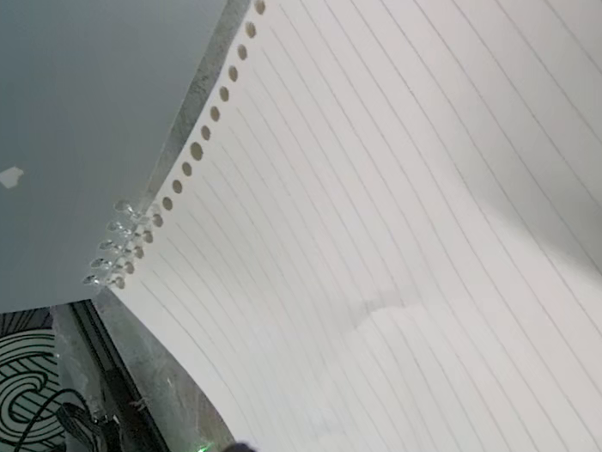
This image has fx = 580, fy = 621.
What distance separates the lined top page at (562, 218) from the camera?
107 millimetres.
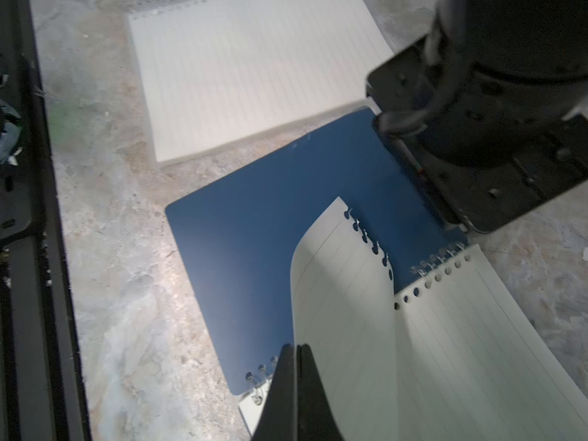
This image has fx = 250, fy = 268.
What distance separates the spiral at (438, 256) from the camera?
206 millimetres.
